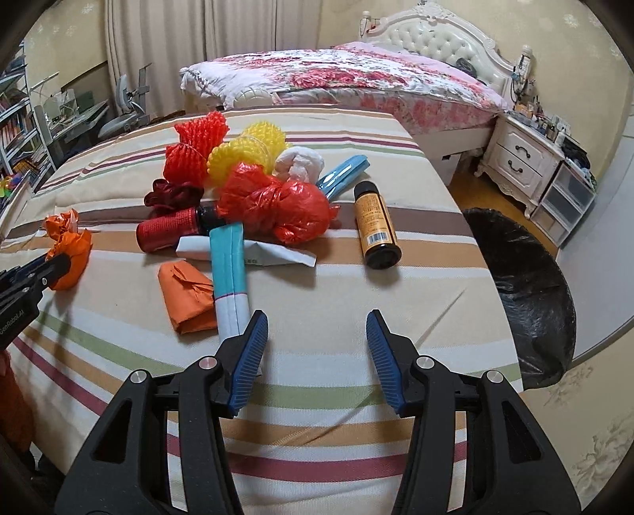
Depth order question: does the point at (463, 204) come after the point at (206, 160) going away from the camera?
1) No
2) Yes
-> 2) Yes
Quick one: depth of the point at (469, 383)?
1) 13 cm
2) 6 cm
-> 2) 6 cm
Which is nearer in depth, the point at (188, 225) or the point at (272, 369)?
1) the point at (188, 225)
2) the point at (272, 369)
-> 2) the point at (272, 369)
